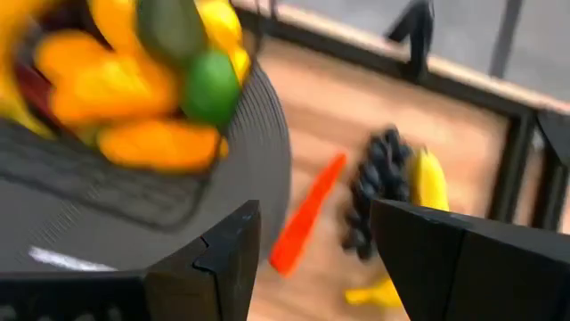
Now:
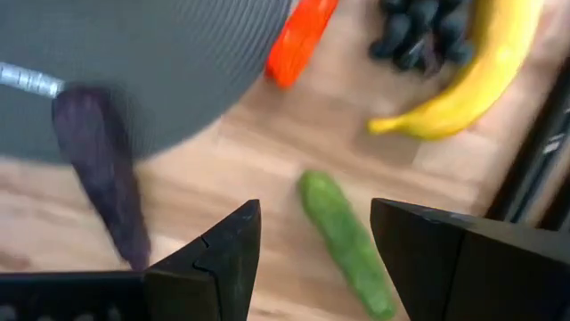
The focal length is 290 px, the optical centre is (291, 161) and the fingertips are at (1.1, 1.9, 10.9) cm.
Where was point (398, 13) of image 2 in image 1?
[357, 226]
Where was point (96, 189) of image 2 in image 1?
out of view
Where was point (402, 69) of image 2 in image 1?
[364, 257]
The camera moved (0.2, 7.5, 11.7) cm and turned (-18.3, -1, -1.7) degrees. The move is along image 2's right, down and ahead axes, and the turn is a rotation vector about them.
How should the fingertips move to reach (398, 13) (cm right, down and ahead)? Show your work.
In image 1: (357, 226)
Lens distortion: small
Without the rotation = (357, 226) rotated by (18.3, 1, 1.7) degrees = (360, 134)
Parallax in y = 134 - 13 = 121 px
Pixels from centre = 134 - 161 = -27 px
Depth = (focal length · move down - pixels from centre · move ahead) / parallax = (290 · 7.5 - (-27) · 11.7) / 121 = (2175 - (-315.9)) / 121 = 2490.9 / 121 = 20.6 cm
Right of the camera = (x - centre x) · depth / focal length = (398 - 291) · 20.6 / 290 = 7.6 cm
Down from the camera = (y - centre y) · depth / focal length = (13 - 161) · 20.6 / 290 = -10.5 cm
Offset = (right, down, depth) - fingertips = (7.6, -10.5, 20.6) - (1.1, 1.9, 10.9) = (6.5, -12.4, 9.7) cm
Between the fingers? no
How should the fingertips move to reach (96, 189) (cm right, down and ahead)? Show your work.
In image 1: out of view, so can't triangulate
Depth ≈ 21.3 cm
Right of the camera ≈ -14.5 cm
Down from the camera ≈ 2.1 cm
Offset = (right, down, depth) - fingertips = (-14.5, 2.1, 21.3) - (1.1, 1.9, 10.9) = (-15.6, 0.2, 10.4) cm
Between the fingers? no
